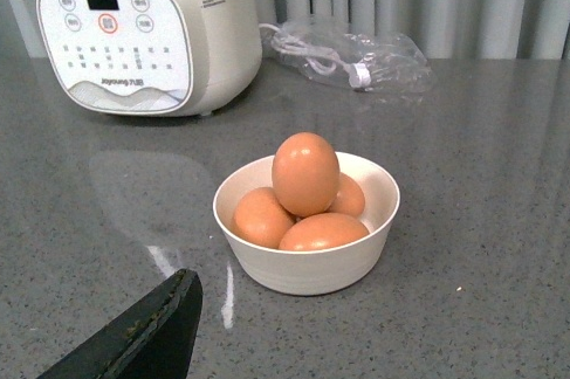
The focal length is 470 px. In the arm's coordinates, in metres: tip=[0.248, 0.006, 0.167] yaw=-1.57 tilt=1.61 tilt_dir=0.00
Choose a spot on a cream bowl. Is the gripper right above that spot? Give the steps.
Cream bowl: pixel (308, 261)
Where the gripper would land: below the image
Error right in the image: about -0.030 m
Error up in the image: about 0.127 m
Image right, in the arm's axes = (cos(yaw), sin(yaw)) = (cos(-1.57), sin(-1.57)) = (0.001, -1.000)
Image up, in the arm's axes = (-sin(yaw), cos(yaw)) = (1.000, 0.001)
Move = error right * image right + error up * image up = -0.030 * (0.001, -1.000) + 0.127 * (1.000, 0.001) = (0.127, 0.030) m
Goal = tip + move = (0.248, 0.006) + (0.127, 0.030) = (0.375, 0.036) m
Length of the move = sqrt(0.127^2 + 0.030^2) = 0.130 m
Lined up (within 0.02 m)? 0.130 >= 0.02, so no
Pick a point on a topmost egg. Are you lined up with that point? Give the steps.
Topmost egg: pixel (306, 174)
Where the gripper would land: below the image
Error right in the image: about -0.033 m
Error up in the image: about 0.168 m
Image right, in the arm's axes = (cos(yaw), sin(yaw)) = (cos(-1.57), sin(-1.57)) = (0.001, -1.000)
Image up, in the arm's axes = (-sin(yaw), cos(yaw)) = (1.000, 0.001)
Move = error right * image right + error up * image up = -0.033 * (0.001, -1.000) + 0.168 * (1.000, 0.001) = (0.168, 0.033) m
Goal = tip + move = (0.248, 0.006) + (0.168, 0.033) = (0.416, 0.039) m
Length of the move = sqrt(0.168^2 + 0.033^2) = 0.171 m
Lined up (within 0.02 m)? 0.171 >= 0.02, so no
